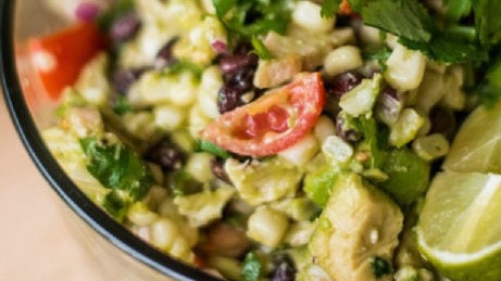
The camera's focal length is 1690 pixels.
I want to know how far the point at (500, 219) is from the camera.
Roughly 16.0 in
Quick one: depth of the red tomato slice at (271, 118)?
Roughly 16.9 in
How far away from the viewer does the avocado chunk at (358, 239) sit?
Roughly 16.2 in
From where this photo was taken, how far away is the lime wedge at (495, 225)?
Roughly 16.0 in
Give me the range from the camera to the point at (52, 9).
Roughly 20.0 in
What depth does the camera see the point at (236, 225) at?
Roughly 17.3 in
